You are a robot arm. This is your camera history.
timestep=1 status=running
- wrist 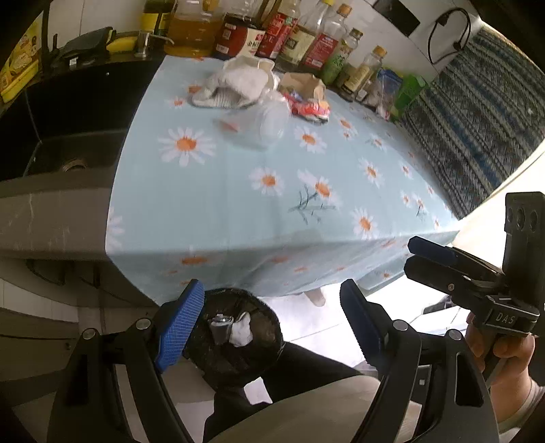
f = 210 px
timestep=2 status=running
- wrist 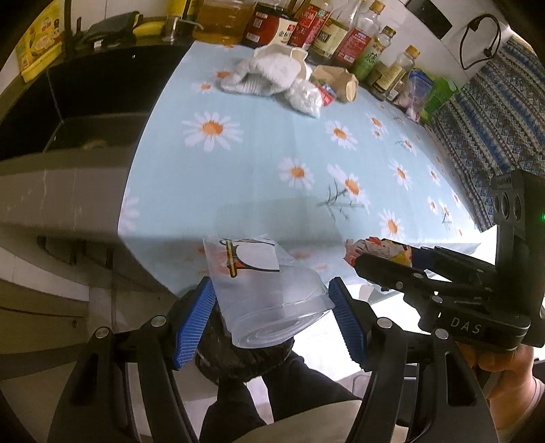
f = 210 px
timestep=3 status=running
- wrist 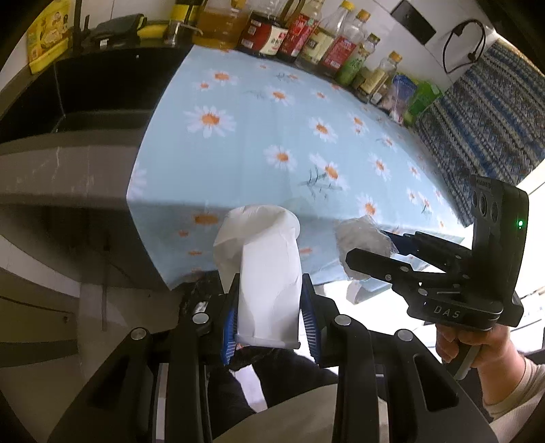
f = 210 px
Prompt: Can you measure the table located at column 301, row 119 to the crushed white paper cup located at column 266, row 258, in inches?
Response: 11.3 inches.

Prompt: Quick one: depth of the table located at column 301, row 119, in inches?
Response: 12.1 inches.

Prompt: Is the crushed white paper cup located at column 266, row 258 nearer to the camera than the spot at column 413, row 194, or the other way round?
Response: The crushed white paper cup located at column 266, row 258.

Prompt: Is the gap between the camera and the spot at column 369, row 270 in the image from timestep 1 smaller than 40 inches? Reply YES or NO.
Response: YES.

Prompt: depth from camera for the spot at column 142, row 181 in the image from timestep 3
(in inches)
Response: 6.5 inches.

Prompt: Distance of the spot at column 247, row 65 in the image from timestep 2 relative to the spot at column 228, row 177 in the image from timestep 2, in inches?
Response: 6.0 inches.

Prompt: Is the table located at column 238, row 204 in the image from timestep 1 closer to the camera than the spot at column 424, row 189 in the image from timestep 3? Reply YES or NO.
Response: YES.

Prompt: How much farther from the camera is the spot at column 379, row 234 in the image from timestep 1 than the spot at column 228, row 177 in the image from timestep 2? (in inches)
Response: 3.5 inches.

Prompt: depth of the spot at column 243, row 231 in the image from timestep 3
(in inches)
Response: 4.7 inches.

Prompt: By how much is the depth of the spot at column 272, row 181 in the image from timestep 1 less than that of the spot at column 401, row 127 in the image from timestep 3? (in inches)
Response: 13.9 inches.

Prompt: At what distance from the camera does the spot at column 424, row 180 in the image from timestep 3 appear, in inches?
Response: 17.8 inches.

